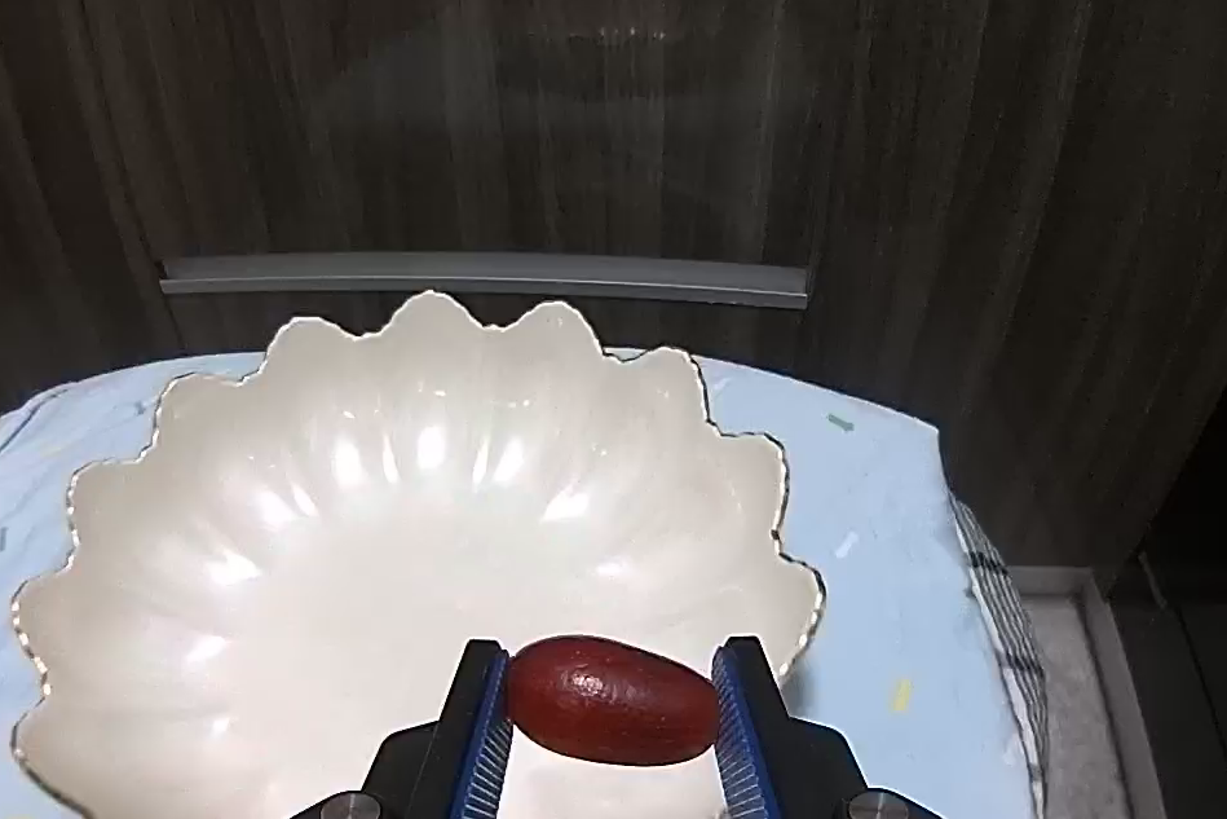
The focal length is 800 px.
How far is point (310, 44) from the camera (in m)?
0.500
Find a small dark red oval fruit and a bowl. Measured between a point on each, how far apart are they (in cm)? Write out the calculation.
Small dark red oval fruit: pixel (612, 701), depth ≈ 10.8 cm
Bowl: pixel (339, 546), depth ≈ 33.1 cm
Difference across the image ≈ 11.8 cm
Depth difference = 33.1 - 10.8 = 22.3 cm
Total distance = sqrt(difference across the image^2 + depth difference^2) = sqrt(11.8^2 + 22.3^2) = 25.2 cm
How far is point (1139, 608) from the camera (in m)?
0.687
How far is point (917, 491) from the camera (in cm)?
34.0
